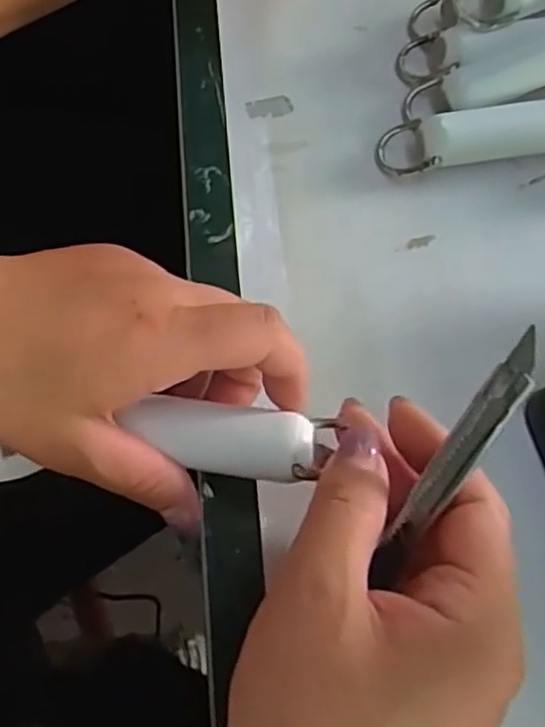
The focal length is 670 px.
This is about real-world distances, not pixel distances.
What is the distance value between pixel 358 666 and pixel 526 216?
0.23m

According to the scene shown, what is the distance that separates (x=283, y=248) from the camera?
12.44 inches

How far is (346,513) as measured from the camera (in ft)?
0.68

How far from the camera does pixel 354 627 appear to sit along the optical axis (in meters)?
0.19

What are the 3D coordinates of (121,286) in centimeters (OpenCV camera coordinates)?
(-5.0, -2.6, 21.3)

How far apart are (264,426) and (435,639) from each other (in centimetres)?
8.1

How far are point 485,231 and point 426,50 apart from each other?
0.351 feet

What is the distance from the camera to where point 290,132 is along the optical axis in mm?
338

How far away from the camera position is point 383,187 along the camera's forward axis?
0.33 m

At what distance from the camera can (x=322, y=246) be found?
1.043 ft

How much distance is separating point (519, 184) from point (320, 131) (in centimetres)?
9.7

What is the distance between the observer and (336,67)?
358 mm

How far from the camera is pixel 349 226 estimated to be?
1.060 ft

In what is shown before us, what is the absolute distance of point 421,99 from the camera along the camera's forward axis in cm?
35.0

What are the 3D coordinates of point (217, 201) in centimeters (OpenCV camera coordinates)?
(-2.8, -8.1, 32.0)

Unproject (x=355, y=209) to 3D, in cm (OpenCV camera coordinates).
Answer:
(3.7, -7.7, 32.7)

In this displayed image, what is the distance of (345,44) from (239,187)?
0.11m
